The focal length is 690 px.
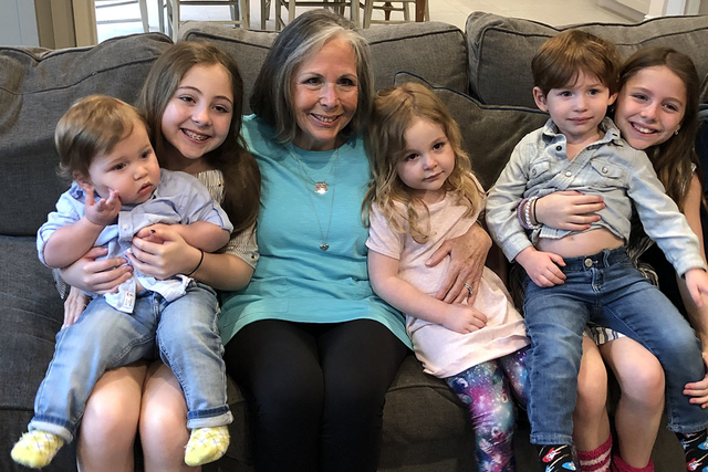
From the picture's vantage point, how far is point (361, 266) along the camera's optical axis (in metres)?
1.67

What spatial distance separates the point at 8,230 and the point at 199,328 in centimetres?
81

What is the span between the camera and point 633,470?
154 centimetres

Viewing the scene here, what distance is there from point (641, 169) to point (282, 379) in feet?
3.26

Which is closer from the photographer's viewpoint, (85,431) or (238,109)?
(85,431)

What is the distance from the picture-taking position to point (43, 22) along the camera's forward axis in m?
3.31

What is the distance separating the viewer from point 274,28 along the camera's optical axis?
223 inches

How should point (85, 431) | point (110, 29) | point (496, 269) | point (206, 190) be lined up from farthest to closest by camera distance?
point (110, 29) > point (496, 269) > point (206, 190) > point (85, 431)

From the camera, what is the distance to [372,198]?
1.67m

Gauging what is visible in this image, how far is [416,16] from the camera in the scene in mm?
5113

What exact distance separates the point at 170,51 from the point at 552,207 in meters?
0.96

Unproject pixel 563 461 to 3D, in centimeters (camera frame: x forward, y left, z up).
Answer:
(140, -43, -46)

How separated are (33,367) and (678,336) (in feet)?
4.52

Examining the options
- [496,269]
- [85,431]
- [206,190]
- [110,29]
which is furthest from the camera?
[110,29]

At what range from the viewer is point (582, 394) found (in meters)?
1.48

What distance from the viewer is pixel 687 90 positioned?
1673 mm

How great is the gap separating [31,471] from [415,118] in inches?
44.2

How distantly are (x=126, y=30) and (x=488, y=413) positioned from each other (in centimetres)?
492

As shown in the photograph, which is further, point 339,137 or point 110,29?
point 110,29

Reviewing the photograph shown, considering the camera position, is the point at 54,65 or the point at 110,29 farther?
the point at 110,29

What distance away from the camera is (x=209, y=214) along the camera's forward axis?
5.09ft

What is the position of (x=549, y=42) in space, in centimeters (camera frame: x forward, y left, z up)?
(173, -49, 49)

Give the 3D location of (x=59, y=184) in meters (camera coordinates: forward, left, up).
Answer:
(1.80, 0.77, 0.14)
